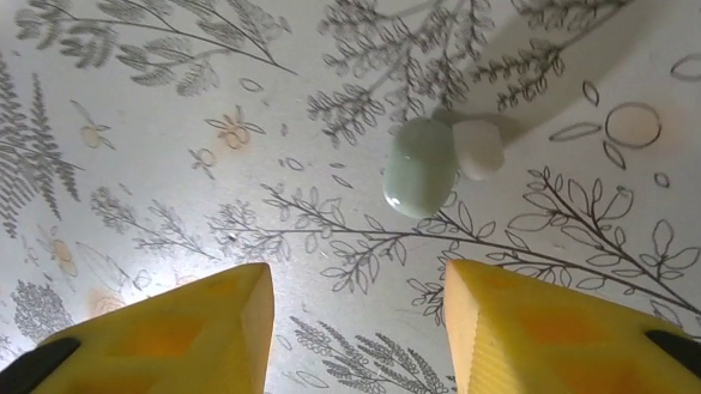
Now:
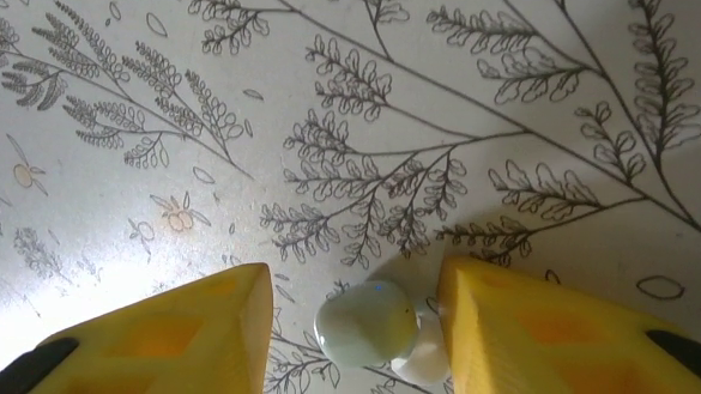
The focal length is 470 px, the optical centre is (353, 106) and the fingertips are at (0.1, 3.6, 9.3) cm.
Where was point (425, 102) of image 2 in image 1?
out of view
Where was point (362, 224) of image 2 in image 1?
[403, 88]
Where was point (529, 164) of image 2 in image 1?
out of view
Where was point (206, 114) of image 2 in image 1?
[245, 23]
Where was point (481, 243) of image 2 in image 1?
[516, 73]
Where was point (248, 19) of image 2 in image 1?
out of view
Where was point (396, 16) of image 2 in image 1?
out of view
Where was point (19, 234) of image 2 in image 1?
[95, 195]
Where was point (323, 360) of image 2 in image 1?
[388, 240]
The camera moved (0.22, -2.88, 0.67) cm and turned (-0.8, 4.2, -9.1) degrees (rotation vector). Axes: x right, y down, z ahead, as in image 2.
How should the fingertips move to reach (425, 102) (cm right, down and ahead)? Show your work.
In image 1: out of view, so can't triangulate
Depth by eye: about 8.5 cm
Right of the camera = (x - centre x) * depth / focal length = (425 - 353) * 8.5 / 470 = 1.3 cm
Down from the camera = (y - centre y) * depth / focal length = (102 - 106) * 8.5 / 470 = -0.1 cm
From the fingertips = (right, down, depth) - fingertips = (1.3, -0.1, 8.5) - (0.1, 3.6, 9.3) = (1.2, -3.7, -0.8) cm
Would the fingertips close on that exact spot? no
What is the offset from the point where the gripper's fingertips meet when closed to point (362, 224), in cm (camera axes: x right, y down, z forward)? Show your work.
In image 1: (403, 88)
Lens distortion: small
With the camera's turn undone = (403, 88) rotated by (0.8, -4.2, 9.1) degrees = (371, 87)
Shift in y = 87 - 224 = -137 px
Pixels from centre = 87 - 106 = -19 px
Depth = (focal length * move down - pixels from centre * move ahead) / shift = (470 * (-2.88) - (-19) * 0.67) / (-137) = (-1353.6 - (-12.73)) / (-137) = -1340.87 / (-137) = 9.8 cm
Right of the camera = (x - centre x) * depth / focal length = (362 - 353) * 9.8 / 470 = 0.2 cm
Down from the camera = (y - centre y) * depth / focal length = (224 - 106) * 9.8 / 470 = 2.5 cm
From the fingertips = (right, down, depth) - fingertips = (0.2, 2.5, 9.8) - (0.1, 3.6, 9.3) = (0.1, -1.1, 0.5) cm
Would the fingertips close on that exact spot? maybe
